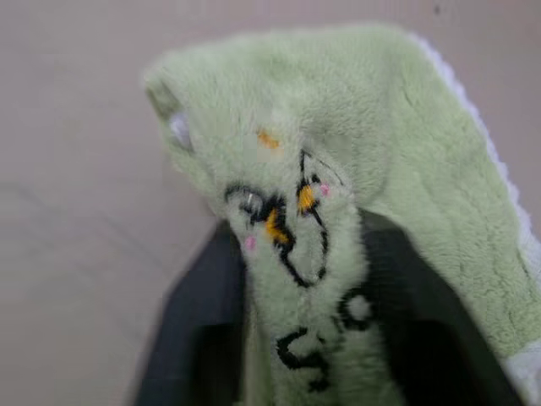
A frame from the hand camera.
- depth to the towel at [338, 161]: 9.5 centimeters.
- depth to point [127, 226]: 10.4 centimeters.
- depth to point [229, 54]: 8.8 centimeters.
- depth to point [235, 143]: 7.7 centimeters.
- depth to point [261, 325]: 6.9 centimeters.
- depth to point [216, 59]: 8.6 centimeters.
